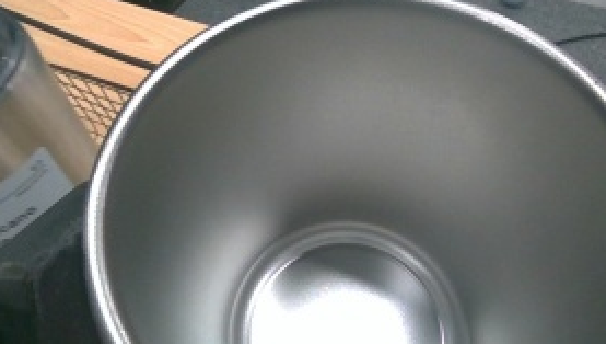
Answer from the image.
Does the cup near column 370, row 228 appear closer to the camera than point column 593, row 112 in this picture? no
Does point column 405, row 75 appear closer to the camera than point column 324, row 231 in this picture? yes
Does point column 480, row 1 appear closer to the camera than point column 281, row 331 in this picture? no
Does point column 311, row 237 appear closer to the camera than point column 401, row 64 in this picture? no
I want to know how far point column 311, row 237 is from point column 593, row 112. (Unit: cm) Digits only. 6.5
